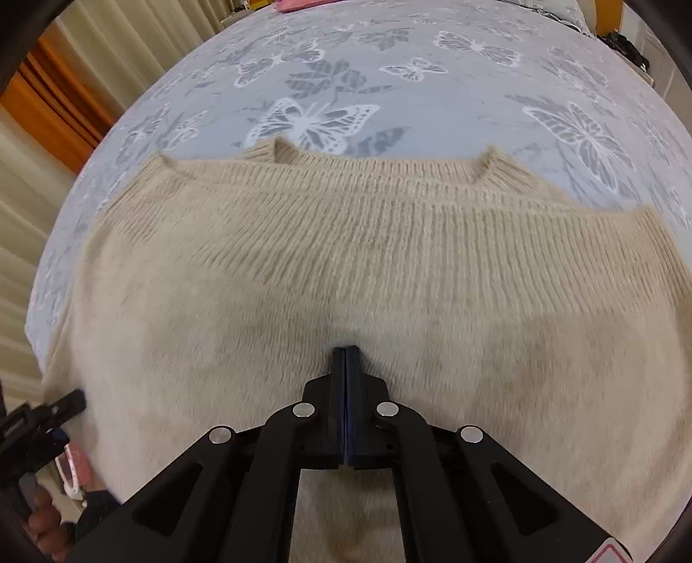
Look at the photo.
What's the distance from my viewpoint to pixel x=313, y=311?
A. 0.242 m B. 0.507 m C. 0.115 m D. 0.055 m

C

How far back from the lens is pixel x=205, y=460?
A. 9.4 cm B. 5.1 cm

B

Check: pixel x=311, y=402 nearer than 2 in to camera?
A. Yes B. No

B

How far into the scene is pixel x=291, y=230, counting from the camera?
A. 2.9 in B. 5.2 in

B

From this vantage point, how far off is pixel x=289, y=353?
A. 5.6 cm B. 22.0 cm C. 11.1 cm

C

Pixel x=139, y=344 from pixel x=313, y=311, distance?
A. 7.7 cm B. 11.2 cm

B

